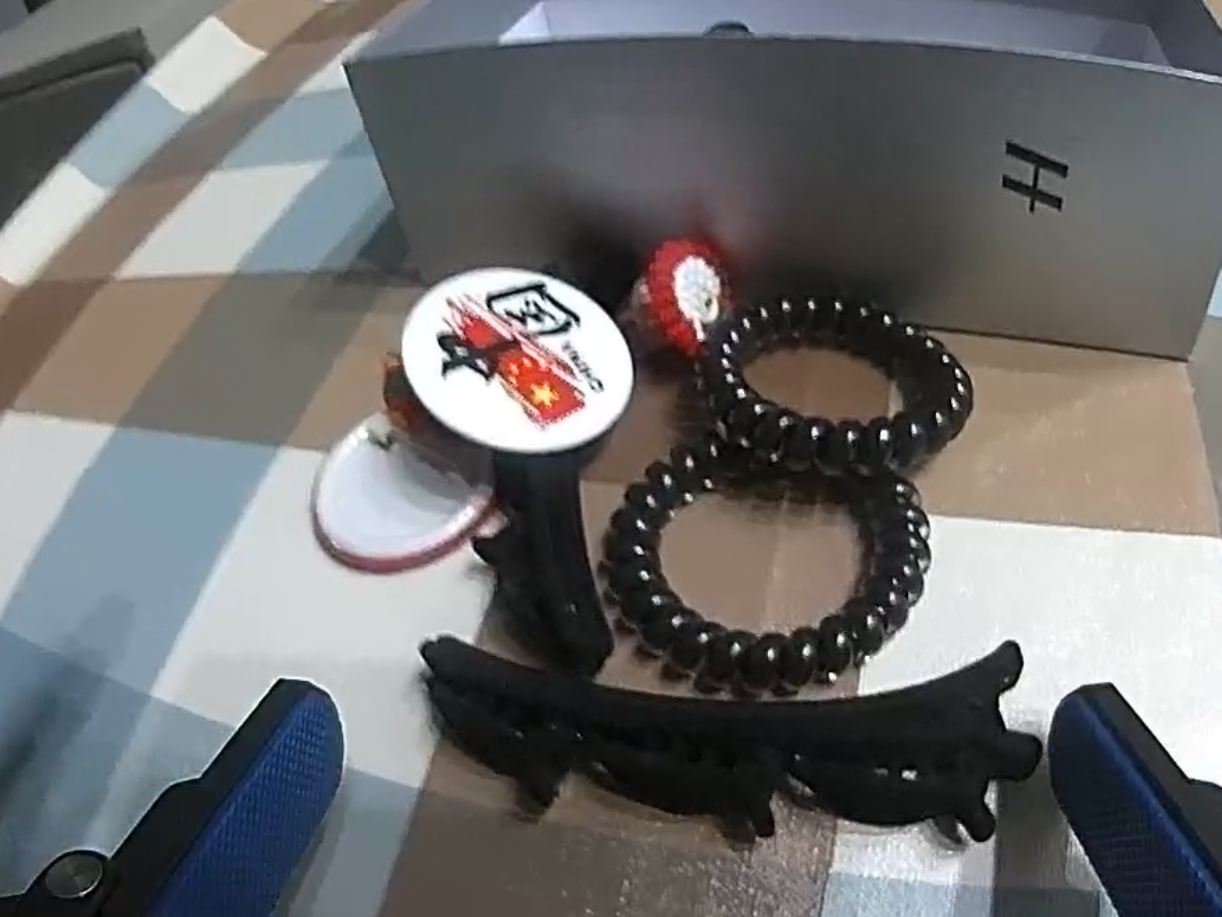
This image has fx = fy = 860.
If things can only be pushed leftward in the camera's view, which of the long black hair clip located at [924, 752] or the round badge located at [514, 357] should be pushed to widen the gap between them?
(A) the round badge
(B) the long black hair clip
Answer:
A
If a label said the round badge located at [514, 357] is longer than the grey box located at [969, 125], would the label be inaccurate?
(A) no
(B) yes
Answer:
B
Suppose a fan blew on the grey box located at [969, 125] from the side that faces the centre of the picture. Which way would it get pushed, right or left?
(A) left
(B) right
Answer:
B
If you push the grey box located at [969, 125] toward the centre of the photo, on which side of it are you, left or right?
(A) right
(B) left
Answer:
A
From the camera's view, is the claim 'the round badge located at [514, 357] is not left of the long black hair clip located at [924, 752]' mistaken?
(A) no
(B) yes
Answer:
B
